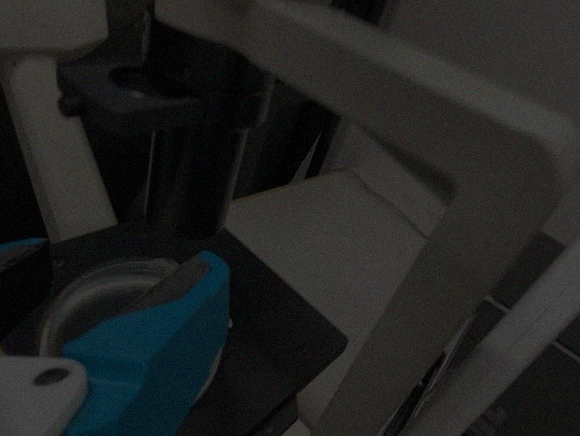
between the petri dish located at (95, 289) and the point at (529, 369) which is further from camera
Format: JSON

{"result": "point at (529, 369)"}

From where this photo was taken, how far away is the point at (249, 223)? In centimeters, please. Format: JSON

{"result_cm": 74.3}

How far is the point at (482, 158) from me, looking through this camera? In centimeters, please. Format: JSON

{"result_cm": 11.4}

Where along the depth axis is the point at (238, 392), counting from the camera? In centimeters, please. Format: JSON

{"result_cm": 25.8}

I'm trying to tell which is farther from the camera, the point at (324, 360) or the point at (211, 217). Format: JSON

{"result": "point at (324, 360)"}

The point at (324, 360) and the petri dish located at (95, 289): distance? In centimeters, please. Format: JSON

{"result_cm": 15.8}

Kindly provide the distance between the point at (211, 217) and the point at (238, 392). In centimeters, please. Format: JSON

{"result_cm": 11.0}

